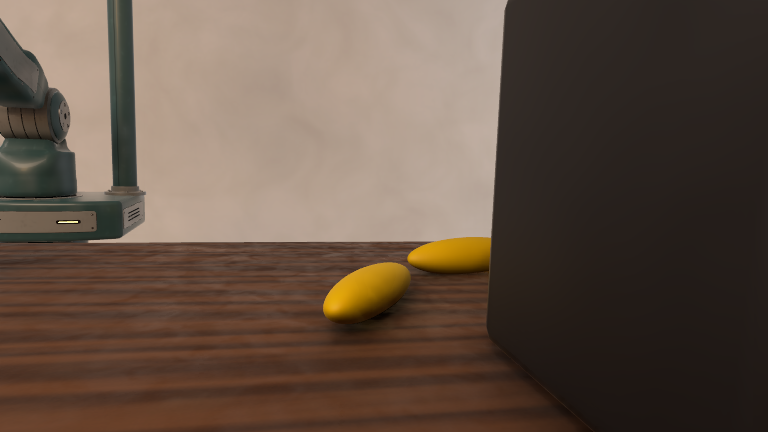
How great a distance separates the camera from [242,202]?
7.953ft

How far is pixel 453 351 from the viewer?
1.335 feet

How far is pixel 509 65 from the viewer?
376 mm

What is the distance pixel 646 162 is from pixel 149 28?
2497 millimetres

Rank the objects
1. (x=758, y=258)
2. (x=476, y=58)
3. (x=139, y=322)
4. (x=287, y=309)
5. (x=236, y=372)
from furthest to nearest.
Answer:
(x=476, y=58) > (x=287, y=309) > (x=139, y=322) > (x=236, y=372) > (x=758, y=258)

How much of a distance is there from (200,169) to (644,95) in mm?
2369

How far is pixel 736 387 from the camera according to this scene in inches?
7.38

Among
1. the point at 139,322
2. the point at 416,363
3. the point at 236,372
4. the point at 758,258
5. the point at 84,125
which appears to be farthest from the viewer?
the point at 84,125

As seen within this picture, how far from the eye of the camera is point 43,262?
0.677 metres

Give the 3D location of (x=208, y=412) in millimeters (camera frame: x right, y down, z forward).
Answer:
(-109, 122, 299)

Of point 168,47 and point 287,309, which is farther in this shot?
point 168,47

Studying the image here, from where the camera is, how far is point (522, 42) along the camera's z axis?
0.356m

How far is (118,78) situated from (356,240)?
1.601m

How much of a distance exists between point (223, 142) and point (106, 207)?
1.447 meters

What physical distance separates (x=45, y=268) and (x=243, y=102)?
6.071ft

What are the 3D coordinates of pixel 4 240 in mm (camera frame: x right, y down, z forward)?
(-730, 47, 928)

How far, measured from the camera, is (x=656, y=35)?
0.229 meters

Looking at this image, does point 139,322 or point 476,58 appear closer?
point 139,322

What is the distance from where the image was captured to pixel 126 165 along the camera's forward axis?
1.128 meters

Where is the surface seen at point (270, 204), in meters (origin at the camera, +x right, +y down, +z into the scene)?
(-0.577, -0.058, 2.454)

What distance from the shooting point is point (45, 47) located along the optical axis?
85.30 inches

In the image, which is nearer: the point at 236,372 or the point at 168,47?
the point at 236,372

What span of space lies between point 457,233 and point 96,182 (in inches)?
72.01
